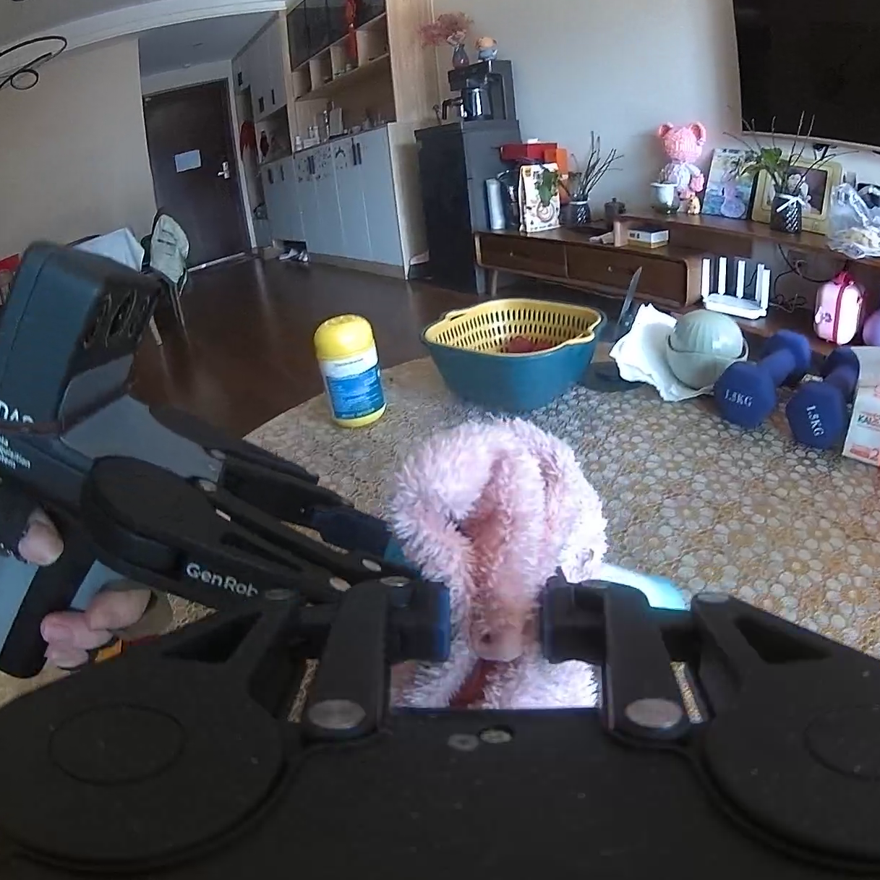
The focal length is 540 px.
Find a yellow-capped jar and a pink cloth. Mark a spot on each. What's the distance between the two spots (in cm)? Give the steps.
Yellow-capped jar: at (350, 371), depth ≈ 53.8 cm
Pink cloth: at (502, 512), depth ≈ 11.3 cm
Gap across the image ≈ 17.4 cm
Depth gap = 53.8 − 11.3 = 42.5 cm
Distance = √(gap across the image² + depth gap²) = √(17.4² + 42.5²) = 45.9 cm
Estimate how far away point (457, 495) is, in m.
0.112
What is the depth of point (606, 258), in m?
2.057
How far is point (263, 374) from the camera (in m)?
2.247
